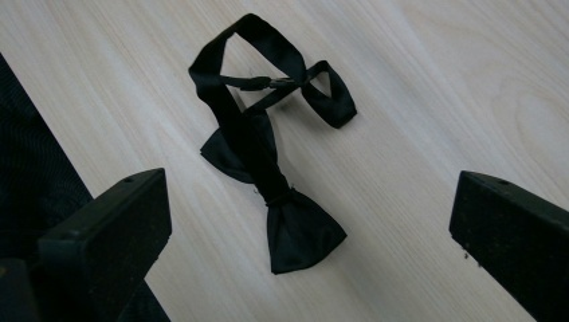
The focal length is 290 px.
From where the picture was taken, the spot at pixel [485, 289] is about 16.4cm away.
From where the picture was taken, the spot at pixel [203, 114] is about 19.4cm away.
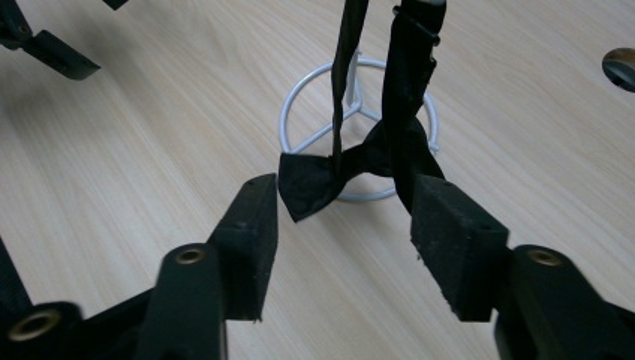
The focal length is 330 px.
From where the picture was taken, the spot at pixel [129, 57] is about 32.4cm away.
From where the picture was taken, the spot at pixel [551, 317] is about 5.3cm away.
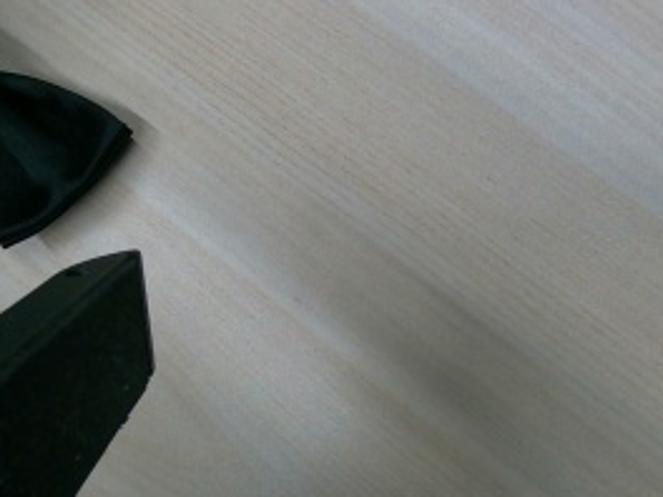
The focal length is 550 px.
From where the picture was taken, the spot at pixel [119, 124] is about 15.1cm away.
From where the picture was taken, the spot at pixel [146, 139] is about 15.9cm away.
